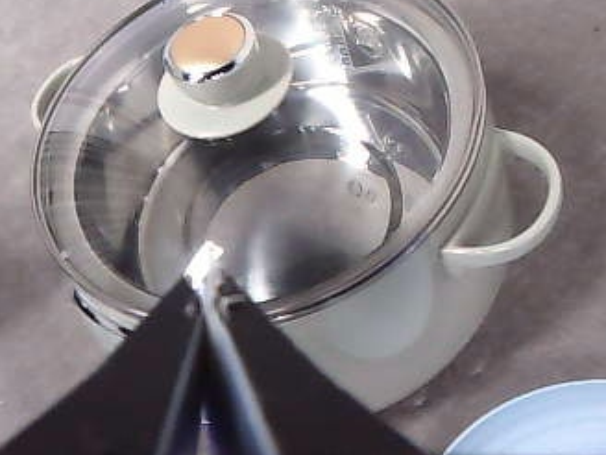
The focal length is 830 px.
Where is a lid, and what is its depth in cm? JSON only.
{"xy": [268, 78], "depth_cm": 38.5}
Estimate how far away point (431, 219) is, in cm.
35.9
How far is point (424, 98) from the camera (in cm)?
44.8
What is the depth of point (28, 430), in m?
0.083
